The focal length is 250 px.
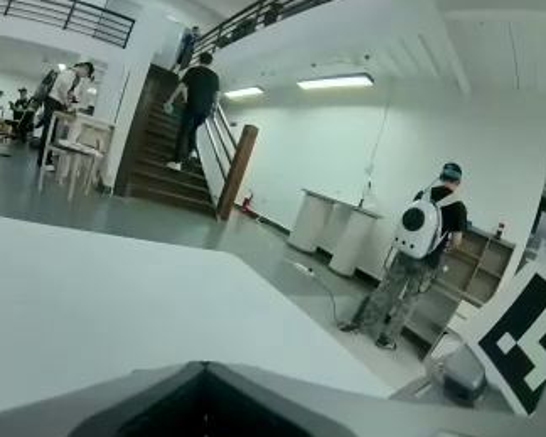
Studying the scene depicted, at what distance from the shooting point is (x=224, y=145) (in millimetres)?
3379

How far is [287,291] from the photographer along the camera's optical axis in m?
1.795

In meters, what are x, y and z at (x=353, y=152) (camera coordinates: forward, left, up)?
(3.288, -1.029, 0.830)

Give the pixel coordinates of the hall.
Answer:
[420, 247]

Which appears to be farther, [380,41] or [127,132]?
[380,41]

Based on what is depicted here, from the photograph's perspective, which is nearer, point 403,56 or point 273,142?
point 403,56

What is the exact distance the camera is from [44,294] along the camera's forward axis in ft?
0.697

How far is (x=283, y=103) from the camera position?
403.9 centimetres

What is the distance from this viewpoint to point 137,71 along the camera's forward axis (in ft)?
7.514

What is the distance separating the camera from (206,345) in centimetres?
27.7

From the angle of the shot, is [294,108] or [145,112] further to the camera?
[294,108]

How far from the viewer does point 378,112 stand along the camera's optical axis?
316.8 cm

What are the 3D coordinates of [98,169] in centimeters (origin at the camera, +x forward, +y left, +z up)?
(228.9, 183.1, 56.7)

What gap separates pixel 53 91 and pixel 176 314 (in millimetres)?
3492

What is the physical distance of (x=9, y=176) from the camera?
154.3cm

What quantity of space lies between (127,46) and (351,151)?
4847 millimetres

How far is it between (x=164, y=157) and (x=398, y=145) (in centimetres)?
289.3

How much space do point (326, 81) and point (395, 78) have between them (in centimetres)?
88.4
